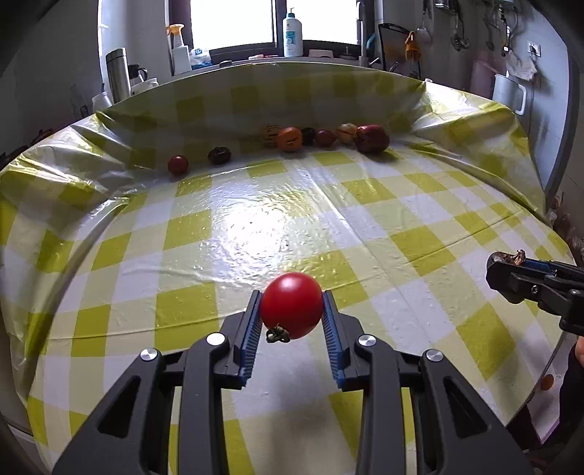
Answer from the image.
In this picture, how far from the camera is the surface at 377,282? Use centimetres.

17.1

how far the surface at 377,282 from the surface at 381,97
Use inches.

18.6

